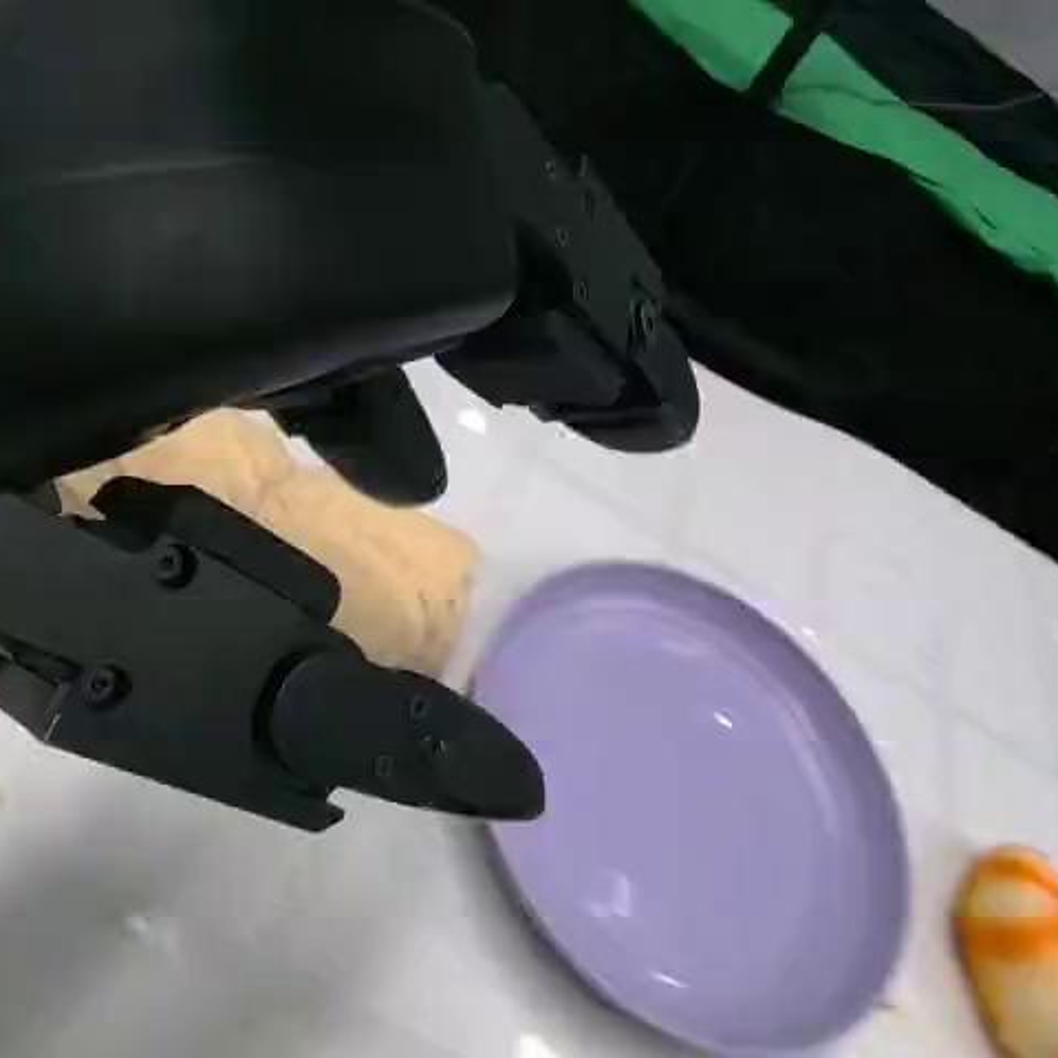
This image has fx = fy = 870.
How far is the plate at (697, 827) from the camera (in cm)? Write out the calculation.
True size ≈ 19.7 cm
Edges: (510, 613), (868, 1008)
Size in the image = √((868 − 510)² + (1008 − 613)²) = 533 px
Distance from the camera = focal length × true size / size in the image = 870 × 19.7 / 533 = 32.2 cm
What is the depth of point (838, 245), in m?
0.82
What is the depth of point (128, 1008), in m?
0.23
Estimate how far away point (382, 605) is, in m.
0.29
